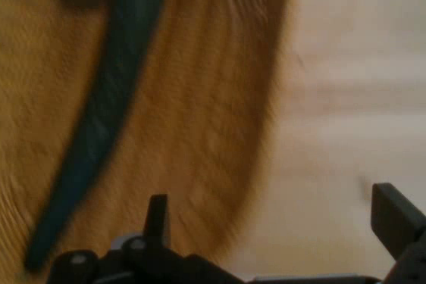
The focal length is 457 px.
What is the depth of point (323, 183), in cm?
35.3
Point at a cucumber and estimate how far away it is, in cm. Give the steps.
Pixel: (119, 89)
Edge pixels: (84, 102), (126, 115)
Apparent span = √((126 − 84)² + (115 − 102)²) = 44 px
Real span ≈ 3.4 cm
Depth = focal length × real span / apparent span = 457 × 3.4 / 44 = 35.3 cm
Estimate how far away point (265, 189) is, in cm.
35.7
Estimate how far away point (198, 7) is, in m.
0.396
